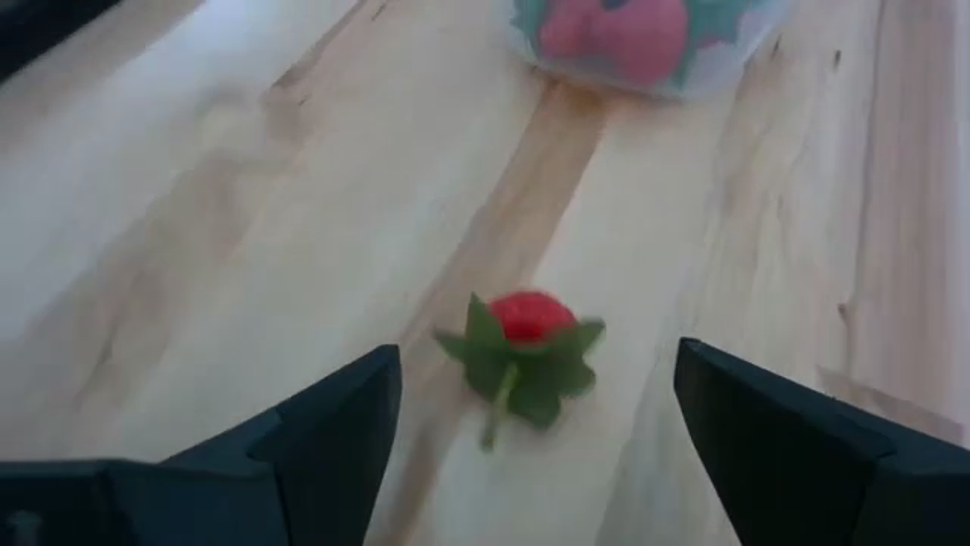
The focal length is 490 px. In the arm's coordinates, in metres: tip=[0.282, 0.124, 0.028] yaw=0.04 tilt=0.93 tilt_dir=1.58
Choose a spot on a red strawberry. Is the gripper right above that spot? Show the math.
Red strawberry: pixel (522, 334)
Spot straight below the gripper: (525, 399)
Error right in the picture ~ -0.001 m
Error up in the picture ~ 0.013 m
Picture right, in the arm's axes = (cos(yaw), sin(yaw)) = (cos(0.04), sin(0.04)) = (0.999, 0.040)
Picture up, in the arm's axes = (-sin(yaw), cos(yaw)) = (-0.040, 0.999)
Move = error right * picture right + error up * picture up = -0.001 * (0.999, 0.040) + 0.013 * (-0.040, 0.999) = (-0.002, 0.013) m
Target = tip + move = (0.282, 0.124) + (-0.002, 0.013) = (0.280, 0.137) m
Distance to move = sqrt((-0.002)**2 + 0.013**2) = 0.013 m
Lined up (within 0.02 m)? 0.013 < 0.02, so yes
